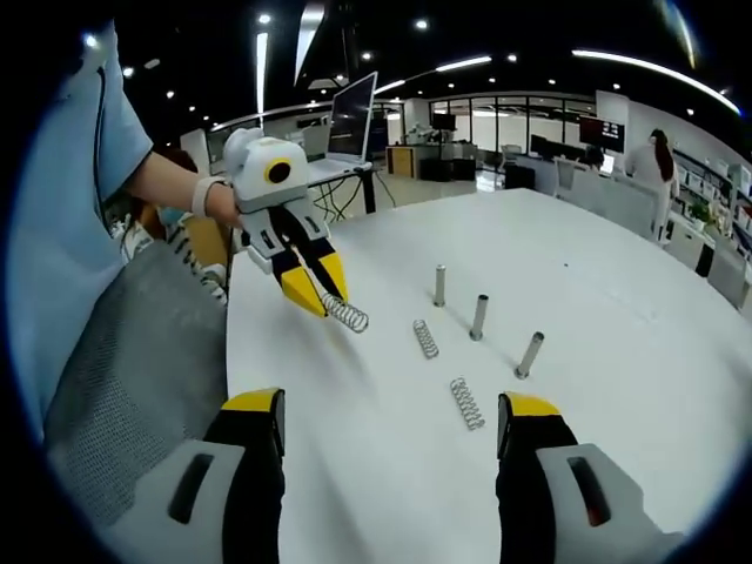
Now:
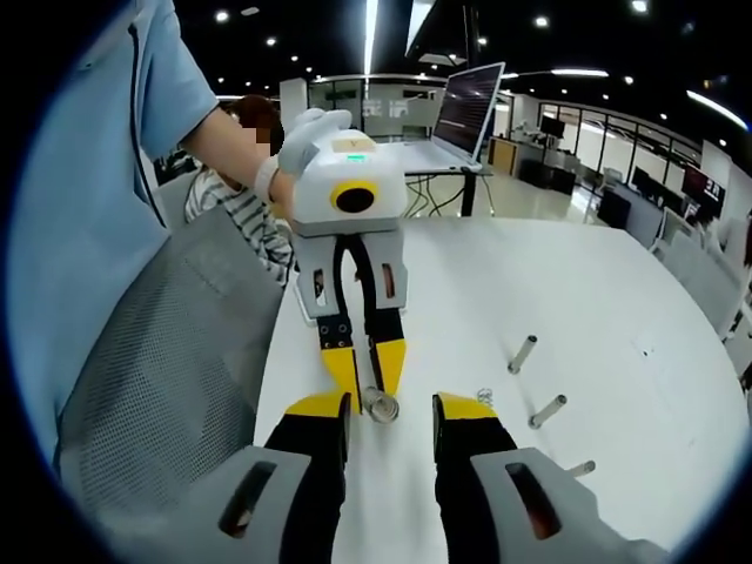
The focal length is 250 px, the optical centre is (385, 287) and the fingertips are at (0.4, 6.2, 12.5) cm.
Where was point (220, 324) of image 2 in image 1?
[179, 337]
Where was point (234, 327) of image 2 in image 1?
[191, 339]
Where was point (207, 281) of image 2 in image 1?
[161, 301]
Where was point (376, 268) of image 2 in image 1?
[301, 219]
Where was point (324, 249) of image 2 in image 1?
[263, 218]
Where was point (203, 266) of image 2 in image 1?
[156, 289]
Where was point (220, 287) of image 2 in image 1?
[173, 306]
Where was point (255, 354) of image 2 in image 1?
[214, 361]
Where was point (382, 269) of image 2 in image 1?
[306, 220]
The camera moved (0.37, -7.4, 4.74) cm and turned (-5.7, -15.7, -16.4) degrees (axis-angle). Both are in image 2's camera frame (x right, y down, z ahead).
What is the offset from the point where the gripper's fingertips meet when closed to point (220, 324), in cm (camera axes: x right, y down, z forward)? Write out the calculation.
In image 1: (179, 337)
Lens distortion: too large to triangulate
Estimated depth ≈ 24.8 cm
Right of the camera ≈ -19.8 cm
Down from the camera ≈ 4.5 cm
From the fingertips = (right, down, depth) - fingertips = (-19.8, 4.5, 24.8) - (0.4, 6.2, 12.5) = (-20.2, -1.7, 12.3) cm
If I closed now, would that point be between the fingertips? no
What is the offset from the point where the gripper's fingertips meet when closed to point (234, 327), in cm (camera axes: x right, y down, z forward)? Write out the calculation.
In image 1: (191, 339)
Lens distortion: too large to triangulate
Estimated depth ≈ 26.8 cm
Right of the camera ≈ -18.9 cm
Down from the camera ≈ 5.0 cm
From the fingertips = (right, down, depth) - fingertips = (-18.9, 5.0, 26.8) - (0.4, 6.2, 12.5) = (-19.3, -1.2, 14.3) cm
If I closed now, would that point be between the fingertips? no
